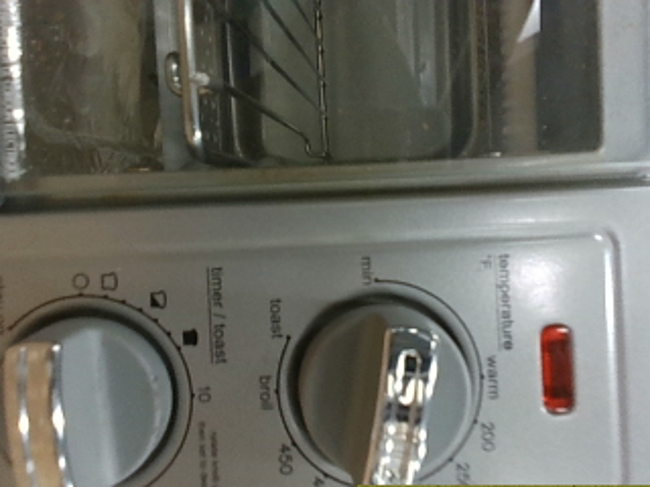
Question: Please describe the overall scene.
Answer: The scene is a sideways close-up of a toaster oven with a silver-grey control panel. The panel carries a timer and toast knob, a temperature knob with printed markings, and a red indicator light. Next to the panel, a metal wire rack can be seen through the oven's glass window.

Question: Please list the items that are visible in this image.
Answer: Toaster oven, wire rack, two control knobs, red indicator light.

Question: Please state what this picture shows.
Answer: The picture shows a close-up, sideways view of a silver toaster oven's control panel beside its glass window.

Question: what is distance of the timer knob near [76, 400] to the camera
Give it in cm. Digits only.
Answer: 11.6

